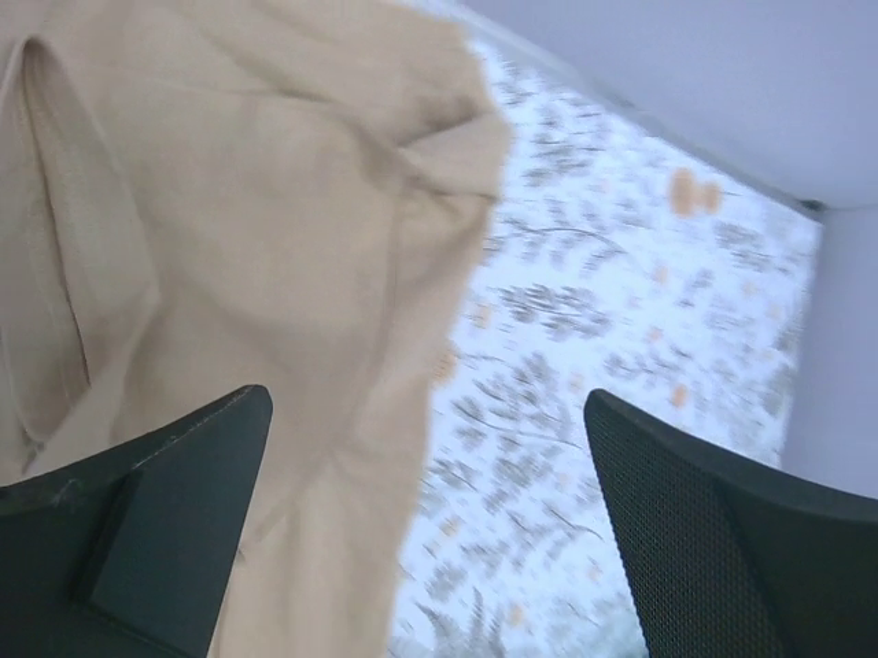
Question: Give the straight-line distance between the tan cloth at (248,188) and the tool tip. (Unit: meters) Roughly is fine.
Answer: Approximately 0.14 m.

